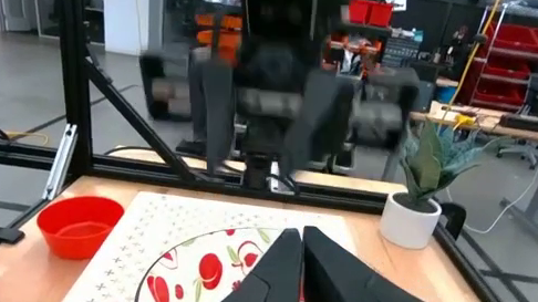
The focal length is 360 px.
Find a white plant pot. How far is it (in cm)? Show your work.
Position in the image: (409, 226)
Endpoints: (383, 212), (433, 228)
Size in pixels = √((433 − 383)² + (228 − 212)²) = 52 px
Physical size ≈ 8.9 cm
Distance = focal length × physical size ÷ size in pixels = 360 × 8.9 ÷ 52 = 61.6 cm
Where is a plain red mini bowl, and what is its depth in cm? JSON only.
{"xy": [76, 221], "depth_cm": 57.0}
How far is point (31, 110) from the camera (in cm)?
322.5
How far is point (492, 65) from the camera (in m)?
4.20
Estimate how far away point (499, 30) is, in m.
4.13
